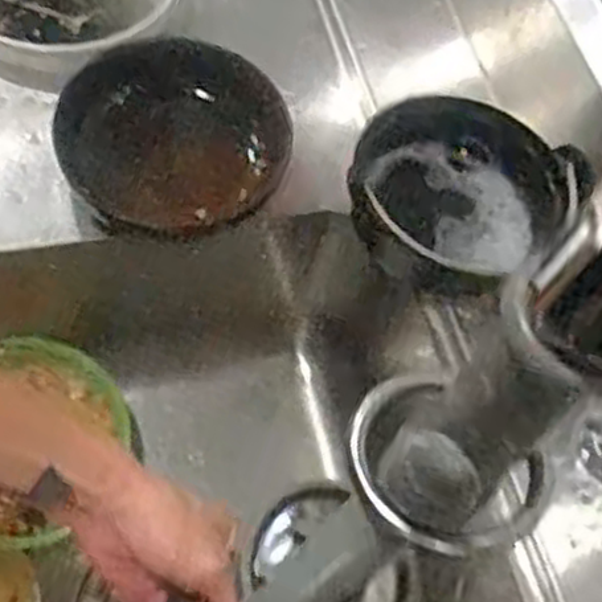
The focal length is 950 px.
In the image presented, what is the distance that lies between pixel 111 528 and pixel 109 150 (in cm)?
37.0

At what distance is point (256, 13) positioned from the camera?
1.05 metres

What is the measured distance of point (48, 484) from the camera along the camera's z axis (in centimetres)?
51.4

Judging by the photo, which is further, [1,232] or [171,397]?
[171,397]

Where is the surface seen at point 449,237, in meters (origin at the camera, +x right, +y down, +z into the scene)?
(0.122, -0.055, 0.818)

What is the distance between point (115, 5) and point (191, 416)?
45.0cm

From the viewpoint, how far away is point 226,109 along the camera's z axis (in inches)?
31.39

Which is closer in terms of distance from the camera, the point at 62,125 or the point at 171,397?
the point at 62,125

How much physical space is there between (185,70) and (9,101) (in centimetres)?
16.1

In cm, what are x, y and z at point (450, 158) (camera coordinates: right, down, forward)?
(12.1, -11.9, 79.6)

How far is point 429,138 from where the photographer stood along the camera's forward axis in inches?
31.10

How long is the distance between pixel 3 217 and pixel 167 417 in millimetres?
349

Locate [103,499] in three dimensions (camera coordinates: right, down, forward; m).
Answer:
(-0.108, 0.108, 0.518)

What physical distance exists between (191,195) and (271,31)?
357mm

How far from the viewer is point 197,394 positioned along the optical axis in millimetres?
1025

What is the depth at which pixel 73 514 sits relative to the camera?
527 millimetres

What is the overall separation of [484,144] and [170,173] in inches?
10.19

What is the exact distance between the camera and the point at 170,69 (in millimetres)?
800

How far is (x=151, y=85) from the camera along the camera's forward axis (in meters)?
0.80

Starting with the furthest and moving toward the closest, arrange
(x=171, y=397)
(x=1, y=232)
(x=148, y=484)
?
(x=171, y=397) → (x=1, y=232) → (x=148, y=484)

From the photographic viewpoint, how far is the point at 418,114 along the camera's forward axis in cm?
78.0

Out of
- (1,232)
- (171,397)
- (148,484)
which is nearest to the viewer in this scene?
(148,484)
